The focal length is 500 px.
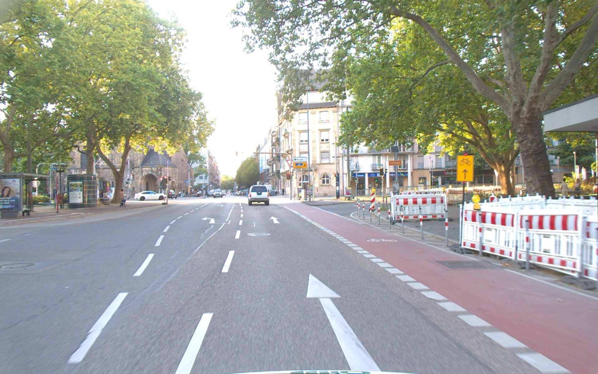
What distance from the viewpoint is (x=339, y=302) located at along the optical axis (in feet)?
22.3

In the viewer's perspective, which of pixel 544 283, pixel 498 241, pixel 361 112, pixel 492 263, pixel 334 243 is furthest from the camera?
pixel 361 112

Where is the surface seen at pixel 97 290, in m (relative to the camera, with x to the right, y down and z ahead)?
(-3.03, 1.49, 7.39)

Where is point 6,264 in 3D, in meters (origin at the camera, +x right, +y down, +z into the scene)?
(-6.01, 1.55, 10.16)

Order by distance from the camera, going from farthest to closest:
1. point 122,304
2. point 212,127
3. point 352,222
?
point 212,127, point 352,222, point 122,304

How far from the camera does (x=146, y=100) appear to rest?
37.4 m

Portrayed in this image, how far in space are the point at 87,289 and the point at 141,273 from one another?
1.44 m

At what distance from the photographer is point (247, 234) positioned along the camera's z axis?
52.8 feet

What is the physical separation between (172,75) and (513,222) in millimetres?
41988

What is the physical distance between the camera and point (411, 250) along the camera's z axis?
12.3 metres

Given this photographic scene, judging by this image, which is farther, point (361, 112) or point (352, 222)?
point (361, 112)

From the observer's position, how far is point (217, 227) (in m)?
18.6

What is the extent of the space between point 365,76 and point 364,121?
560 cm

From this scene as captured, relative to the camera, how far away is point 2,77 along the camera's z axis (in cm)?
2562

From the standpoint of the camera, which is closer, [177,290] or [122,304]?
[122,304]

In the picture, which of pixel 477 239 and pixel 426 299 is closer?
pixel 426 299

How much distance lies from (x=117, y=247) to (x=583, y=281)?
1020 cm

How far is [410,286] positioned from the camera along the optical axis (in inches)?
308

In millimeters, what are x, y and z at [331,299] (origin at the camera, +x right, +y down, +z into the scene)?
(383, 1514, 6899)

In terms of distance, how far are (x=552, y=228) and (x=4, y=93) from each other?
28379mm

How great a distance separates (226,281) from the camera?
827 centimetres

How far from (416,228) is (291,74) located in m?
8.24

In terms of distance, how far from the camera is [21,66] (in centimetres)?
2705
